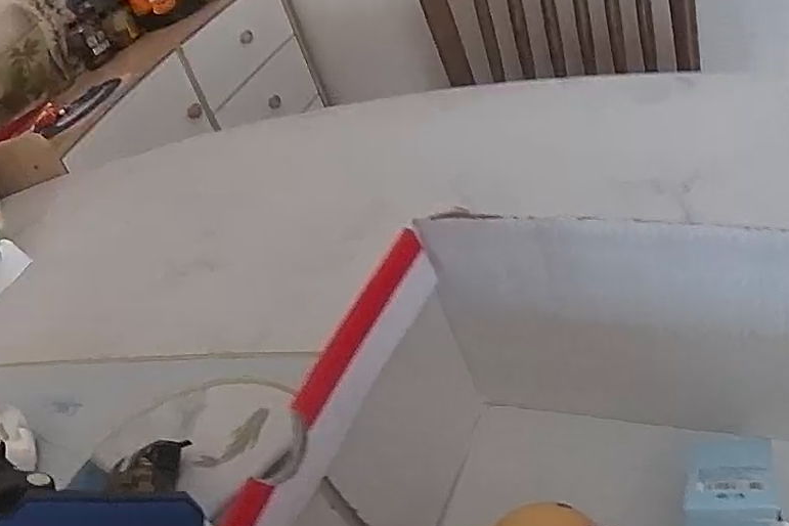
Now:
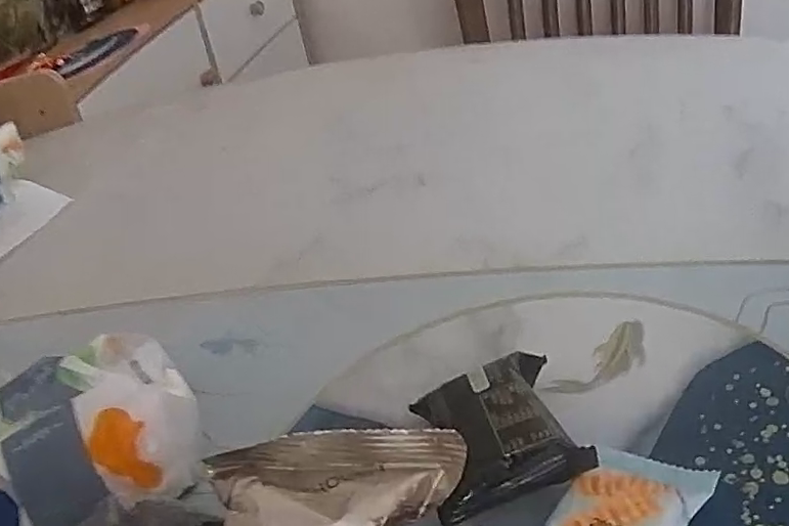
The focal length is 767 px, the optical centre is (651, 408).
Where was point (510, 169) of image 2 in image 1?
[271, 256]
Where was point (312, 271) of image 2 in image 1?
[127, 350]
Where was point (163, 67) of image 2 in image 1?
[146, 109]
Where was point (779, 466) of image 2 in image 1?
out of view
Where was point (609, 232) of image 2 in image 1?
[297, 323]
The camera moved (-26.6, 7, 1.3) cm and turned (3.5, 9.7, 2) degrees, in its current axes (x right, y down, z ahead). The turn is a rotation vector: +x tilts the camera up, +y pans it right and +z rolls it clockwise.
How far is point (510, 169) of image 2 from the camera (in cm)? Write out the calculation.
Match in image 1: (271, 256)
Lens distortion: too large to triangulate
Depth by eye ≈ 42.5 cm
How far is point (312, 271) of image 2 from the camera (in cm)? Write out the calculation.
Match in image 1: (127, 350)
Lens distortion: too large to triangulate
Depth by eye ≈ 37.1 cm
